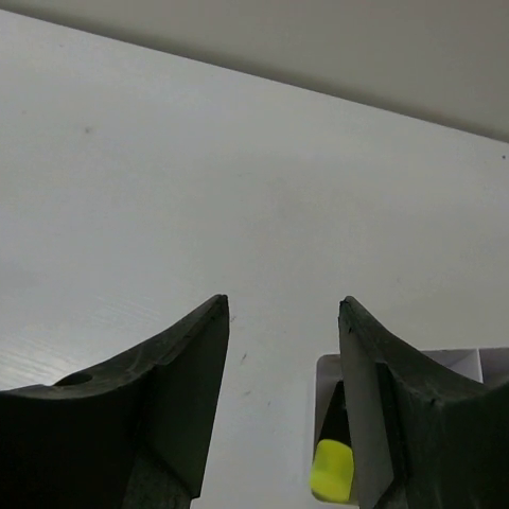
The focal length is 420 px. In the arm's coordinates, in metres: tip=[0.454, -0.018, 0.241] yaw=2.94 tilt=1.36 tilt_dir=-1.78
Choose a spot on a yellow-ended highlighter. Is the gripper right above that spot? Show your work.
Yellow-ended highlighter: pixel (332, 470)
Going straight down, the gripper lands at: (280, 400)
Offset right in the image ≈ 0.033 m
Offset up in the image ≈ -0.051 m
Image right, in the arm's axes = (cos(yaw), sin(yaw)) = (cos(2.94), sin(2.94)) = (-0.980, 0.200)
Image up, in the arm's axes = (-sin(yaw), cos(yaw)) = (-0.200, -0.980)
Move = offset right · image right + offset up · image up = 0.033 · (-0.980, 0.200) + (-0.051) · (-0.200, -0.980) = (-0.022, 0.057) m
Goal = tip + move = (0.454, -0.018) + (-0.022, 0.057) = (0.432, 0.039) m
Distance to move = √((-0.022)² + 0.057²) = 0.061 m
Lined up (within 0.02 m)? 0.061 ≥ 0.02, so no
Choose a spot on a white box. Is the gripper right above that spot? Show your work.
White box: pixel (464, 365)
Going straight down, the gripper lands at: (280, 400)
Offset right in the image ≈ 0.118 m
Offset up in the image ≈ 0.009 m
Image right, in the arm's axes = (cos(yaw), sin(yaw)) = (cos(2.94), sin(2.94)) = (-0.980, 0.200)
Image up, in the arm's axes = (-sin(yaw), cos(yaw)) = (-0.200, -0.980)
Move = offset right · image right + offset up · image up = 0.118 · (-0.980, 0.200) + 0.009 · (-0.200, -0.980) = (-0.117, 0.015) m
Goal = tip + move = (0.454, -0.018) + (-0.117, 0.015) = (0.337, -0.003) m
Distance to move = √((-0.117)² + 0.015²) = 0.118 m
Lined up (within 0.02 m)? 0.118 ≥ 0.02, so no
